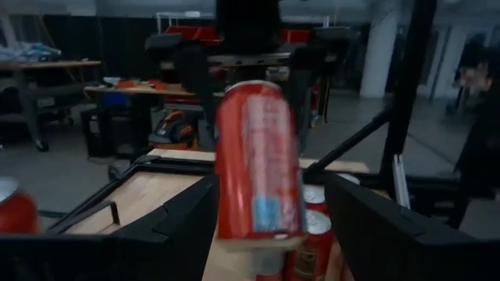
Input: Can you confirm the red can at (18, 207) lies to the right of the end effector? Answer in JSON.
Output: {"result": false}
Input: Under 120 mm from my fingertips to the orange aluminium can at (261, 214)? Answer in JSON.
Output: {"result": true}
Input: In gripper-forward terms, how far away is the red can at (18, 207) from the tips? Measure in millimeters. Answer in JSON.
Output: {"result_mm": 34}
